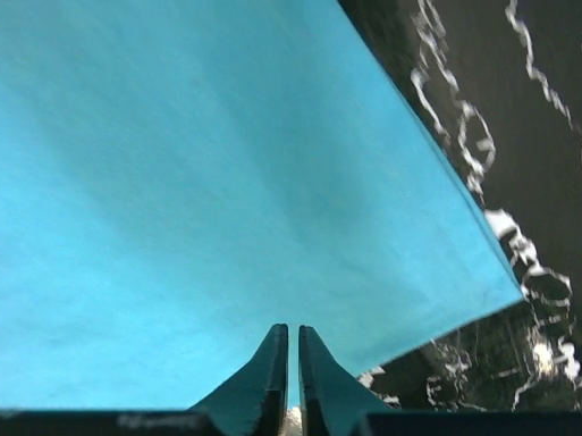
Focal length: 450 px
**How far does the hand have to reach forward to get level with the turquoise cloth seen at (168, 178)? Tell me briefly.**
2 inches ahead.

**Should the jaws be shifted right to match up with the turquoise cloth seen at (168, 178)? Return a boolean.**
False

